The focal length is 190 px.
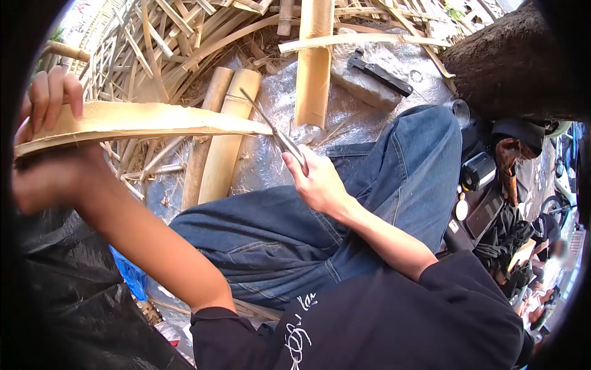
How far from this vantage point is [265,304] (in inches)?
14.07

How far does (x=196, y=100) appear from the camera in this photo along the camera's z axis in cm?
54.2

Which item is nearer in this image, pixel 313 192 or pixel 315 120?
pixel 313 192

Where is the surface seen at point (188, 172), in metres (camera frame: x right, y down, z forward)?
(-0.323, -0.027, 0.467)

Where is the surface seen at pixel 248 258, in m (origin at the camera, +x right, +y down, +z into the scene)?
(-0.096, 0.137, 0.309)

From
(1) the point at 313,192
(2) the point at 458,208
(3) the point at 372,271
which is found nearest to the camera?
(1) the point at 313,192

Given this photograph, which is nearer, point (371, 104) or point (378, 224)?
point (378, 224)

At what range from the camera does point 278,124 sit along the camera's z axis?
1.627 feet

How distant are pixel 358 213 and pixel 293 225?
0.506 ft

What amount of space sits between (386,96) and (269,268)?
0.440 m

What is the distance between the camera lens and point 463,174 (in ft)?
1.246

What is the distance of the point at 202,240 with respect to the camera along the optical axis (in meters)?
0.303

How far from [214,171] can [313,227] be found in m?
0.283

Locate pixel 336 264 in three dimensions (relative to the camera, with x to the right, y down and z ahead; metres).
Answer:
(0.070, 0.169, 0.357)

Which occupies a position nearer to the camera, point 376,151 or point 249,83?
point 376,151

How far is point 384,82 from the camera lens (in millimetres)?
355

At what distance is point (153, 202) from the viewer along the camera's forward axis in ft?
1.914

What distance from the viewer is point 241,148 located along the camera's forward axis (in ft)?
1.667

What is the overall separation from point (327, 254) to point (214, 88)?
50.2 cm

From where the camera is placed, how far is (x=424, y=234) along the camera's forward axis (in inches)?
13.17

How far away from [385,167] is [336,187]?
11.6 centimetres

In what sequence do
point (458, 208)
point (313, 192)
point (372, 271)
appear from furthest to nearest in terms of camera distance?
point (458, 208), point (372, 271), point (313, 192)

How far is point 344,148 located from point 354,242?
227mm
